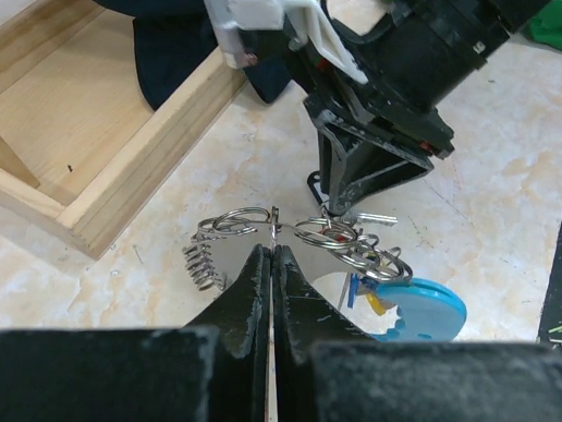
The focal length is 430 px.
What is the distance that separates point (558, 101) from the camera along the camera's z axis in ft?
1.316

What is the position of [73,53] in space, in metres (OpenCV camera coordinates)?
(-0.229, -0.173, 0.457)

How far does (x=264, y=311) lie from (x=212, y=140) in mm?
316

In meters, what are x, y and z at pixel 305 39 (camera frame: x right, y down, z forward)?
(0.011, -0.076, 0.187)

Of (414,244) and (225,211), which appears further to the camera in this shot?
(225,211)

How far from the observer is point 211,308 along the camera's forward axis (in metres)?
0.093

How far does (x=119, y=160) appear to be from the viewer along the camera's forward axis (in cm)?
31.5

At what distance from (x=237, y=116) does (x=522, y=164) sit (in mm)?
256

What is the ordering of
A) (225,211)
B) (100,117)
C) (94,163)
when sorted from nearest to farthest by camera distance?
1. (225,211)
2. (94,163)
3. (100,117)

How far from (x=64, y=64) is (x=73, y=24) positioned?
0.057 m

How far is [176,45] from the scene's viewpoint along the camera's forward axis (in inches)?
17.08

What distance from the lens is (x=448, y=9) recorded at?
0.199 metres

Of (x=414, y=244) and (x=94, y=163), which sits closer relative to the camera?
(x=414, y=244)

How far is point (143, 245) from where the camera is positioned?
33.7 centimetres

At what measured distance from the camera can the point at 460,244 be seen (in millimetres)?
328

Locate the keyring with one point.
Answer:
(240,226)

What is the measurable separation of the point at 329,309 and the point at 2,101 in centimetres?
46.0

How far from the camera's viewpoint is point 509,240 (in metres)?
0.329
